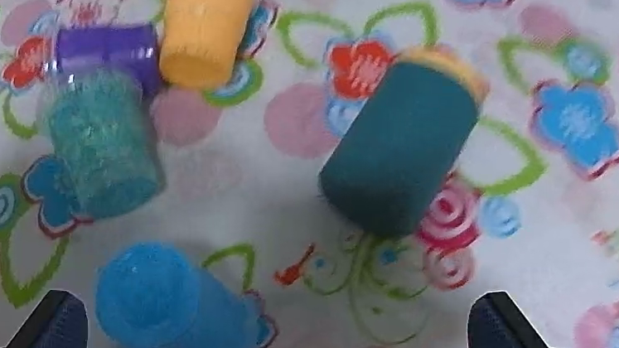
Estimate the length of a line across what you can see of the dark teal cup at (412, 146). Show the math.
Physical size ≈ 6.3 cm
Edge pixels: (360, 112), (451, 171)
Apparent size = √((451 − 360)² + (171 − 112)²) = 108 px
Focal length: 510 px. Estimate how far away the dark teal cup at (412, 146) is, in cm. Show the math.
Distance = focal length × physical size ÷ apparent size = 510 × 6.3 ÷ 108 = 29.8 cm
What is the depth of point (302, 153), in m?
0.34
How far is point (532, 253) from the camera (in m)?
0.28
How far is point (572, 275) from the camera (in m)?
0.27
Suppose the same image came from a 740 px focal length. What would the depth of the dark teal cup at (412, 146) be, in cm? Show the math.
Distance = focal length × physical size ÷ apparent size = 740 × 6.3 ÷ 108 = 43.2 cm
